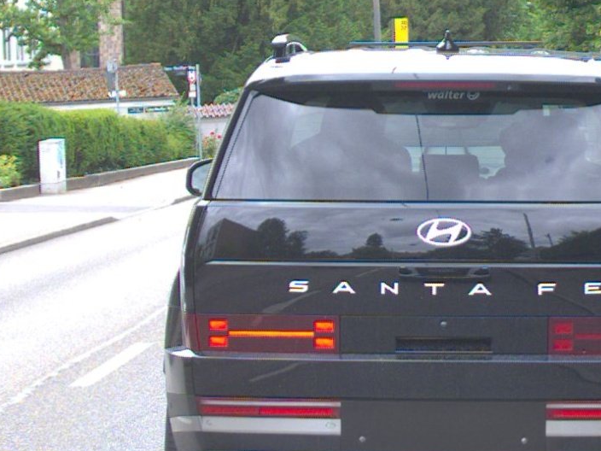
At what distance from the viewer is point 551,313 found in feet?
29.0

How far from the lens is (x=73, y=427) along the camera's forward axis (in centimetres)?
1415

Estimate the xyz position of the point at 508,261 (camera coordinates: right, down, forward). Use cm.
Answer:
(63, 11, 880)

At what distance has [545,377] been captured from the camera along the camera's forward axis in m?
8.79

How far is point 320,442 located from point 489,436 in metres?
0.52

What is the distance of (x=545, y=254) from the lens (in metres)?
8.80

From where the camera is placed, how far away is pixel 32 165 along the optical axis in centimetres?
5603

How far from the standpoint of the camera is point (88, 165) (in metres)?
58.3

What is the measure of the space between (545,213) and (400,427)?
778 millimetres

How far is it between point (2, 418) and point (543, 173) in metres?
5.97

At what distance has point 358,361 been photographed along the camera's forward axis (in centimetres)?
873

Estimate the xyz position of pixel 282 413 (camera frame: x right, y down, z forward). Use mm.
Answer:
(-55, 571, 8983)

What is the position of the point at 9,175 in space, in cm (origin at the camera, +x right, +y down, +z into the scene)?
(-542, -93, 5495)

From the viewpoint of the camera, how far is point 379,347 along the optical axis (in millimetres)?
8942

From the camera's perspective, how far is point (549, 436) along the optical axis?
8.77 m
